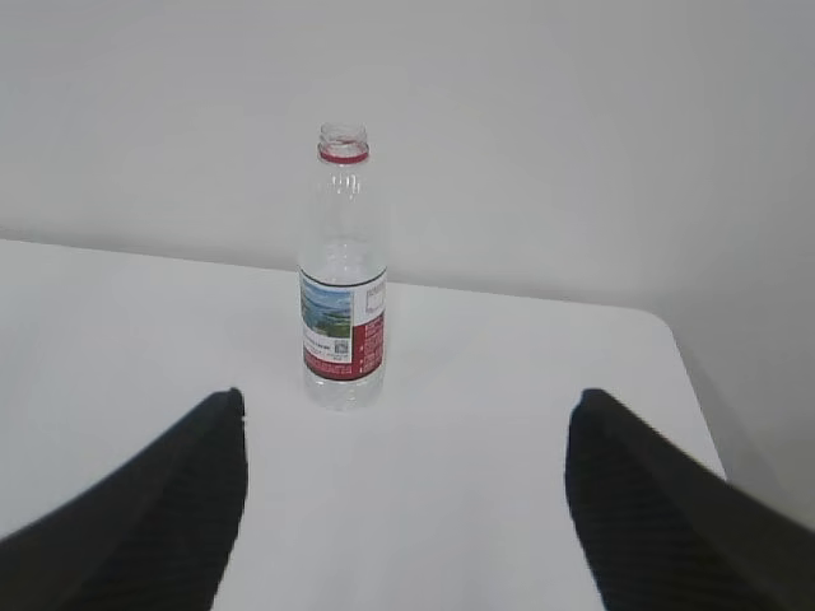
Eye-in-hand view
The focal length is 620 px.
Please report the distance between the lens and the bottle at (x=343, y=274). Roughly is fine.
42 cm
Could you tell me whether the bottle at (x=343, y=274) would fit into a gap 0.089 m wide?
yes
